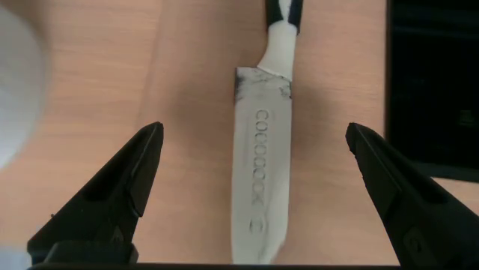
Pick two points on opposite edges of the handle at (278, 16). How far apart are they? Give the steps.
Actual size: about 2.8 cm
Edges: (266, 16), (301, 16)
Apparent size = 301 - 266 = 35 px
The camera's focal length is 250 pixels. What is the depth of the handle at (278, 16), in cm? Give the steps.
Distance = focal length * actual size / apparent size = 250 * 2.8 / 35 = 20.0 cm
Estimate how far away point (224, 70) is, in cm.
21.7
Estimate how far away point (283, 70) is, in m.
0.19
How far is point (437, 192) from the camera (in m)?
0.08
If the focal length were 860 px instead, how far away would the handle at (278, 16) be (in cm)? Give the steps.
Distance = focal length * actual size / apparent size = 860 * 2.8 / 35 = 68.8 cm
